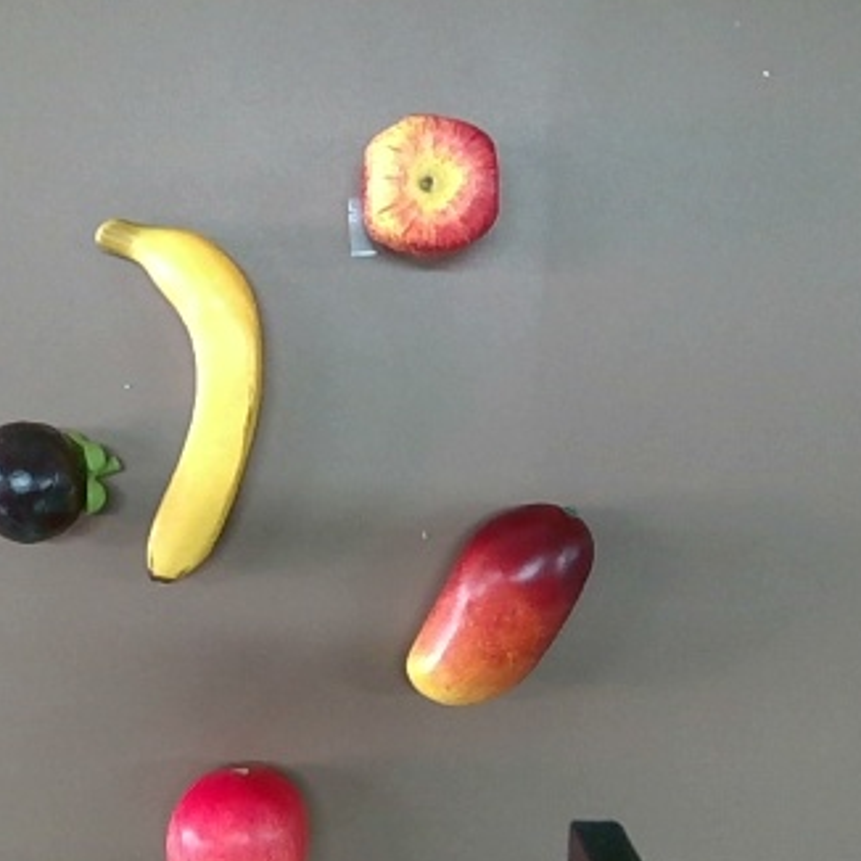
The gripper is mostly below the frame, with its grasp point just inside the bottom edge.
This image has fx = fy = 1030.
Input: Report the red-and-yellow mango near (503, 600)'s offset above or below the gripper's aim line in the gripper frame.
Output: 1.4 inches down
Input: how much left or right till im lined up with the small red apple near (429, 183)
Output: 2.0 inches to the right
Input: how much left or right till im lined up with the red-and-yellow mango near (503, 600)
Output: 3.6 inches to the right
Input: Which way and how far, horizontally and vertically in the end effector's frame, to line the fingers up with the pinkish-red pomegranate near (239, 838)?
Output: 1.6 inches to the left and 6.4 inches down
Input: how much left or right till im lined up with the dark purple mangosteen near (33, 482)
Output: 5.6 inches to the left
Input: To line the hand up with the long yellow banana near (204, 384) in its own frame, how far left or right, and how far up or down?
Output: 2.3 inches to the left and 2.8 inches up
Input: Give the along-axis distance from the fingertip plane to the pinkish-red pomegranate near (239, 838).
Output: 13.7 inches
